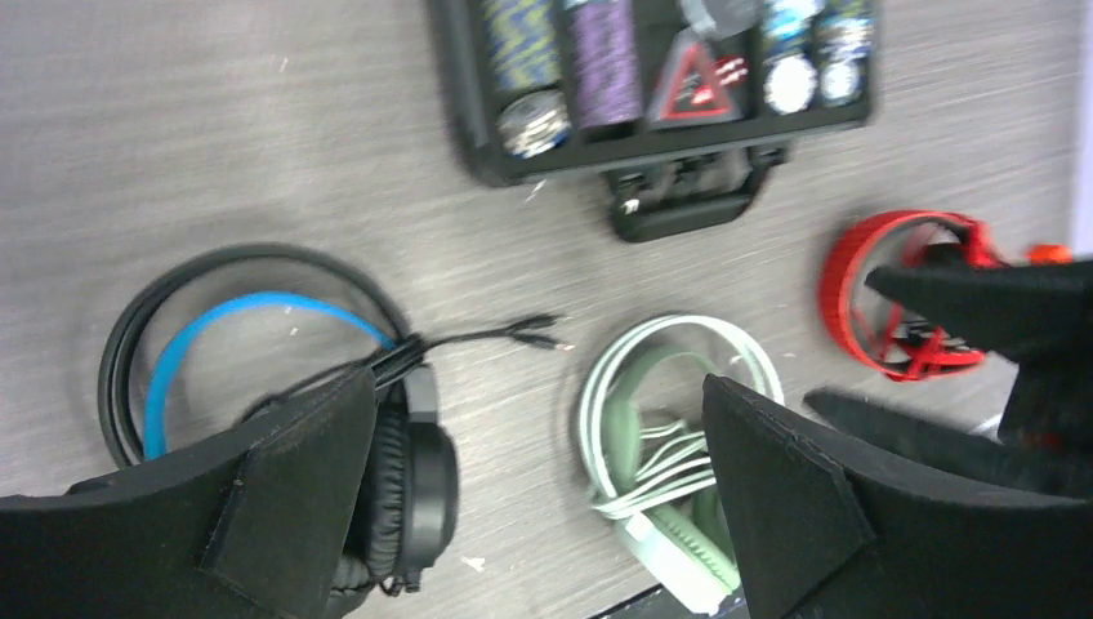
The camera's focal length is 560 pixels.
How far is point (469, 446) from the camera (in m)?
0.420
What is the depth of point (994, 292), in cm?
22.8
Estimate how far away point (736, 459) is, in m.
0.121
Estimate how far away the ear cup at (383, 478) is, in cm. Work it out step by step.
Actual size ≈ 9.5 cm
Opposite edges: (376, 580), (388, 409)
Apparent size = √((388 - 376)² + (580 - 409)²) = 171 px
Distance = focal length × actual size / apparent size = 560 × 9.5 / 171 = 31.1 cm
